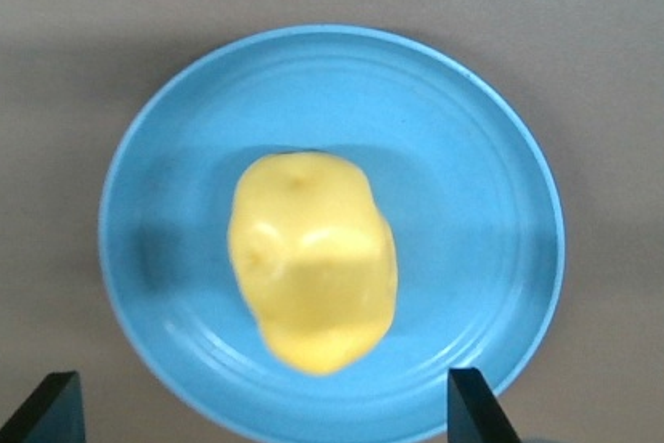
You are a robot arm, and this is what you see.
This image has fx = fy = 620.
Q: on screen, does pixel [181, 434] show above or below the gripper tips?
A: below
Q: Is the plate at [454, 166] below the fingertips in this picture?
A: no
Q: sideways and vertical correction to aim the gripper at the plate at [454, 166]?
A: 0.076 m to the right / 0.044 m up
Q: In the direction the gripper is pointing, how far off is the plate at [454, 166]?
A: 0.110 m
